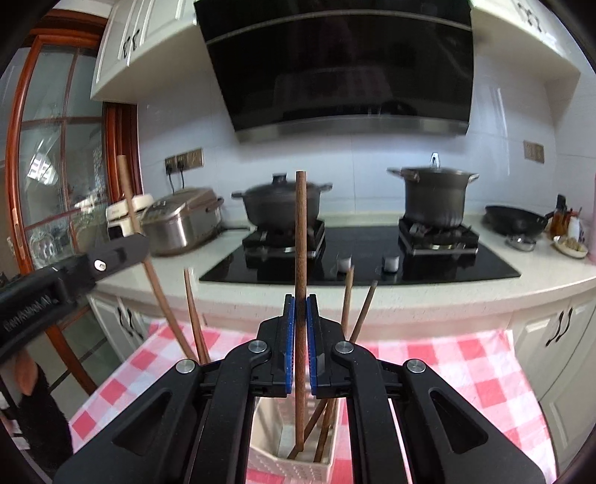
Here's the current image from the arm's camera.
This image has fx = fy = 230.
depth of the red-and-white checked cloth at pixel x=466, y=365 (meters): 0.29
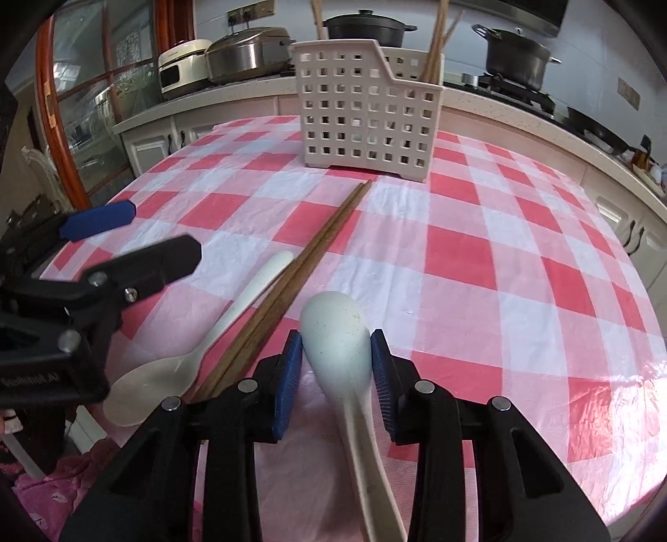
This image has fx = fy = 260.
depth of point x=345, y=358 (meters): 0.11
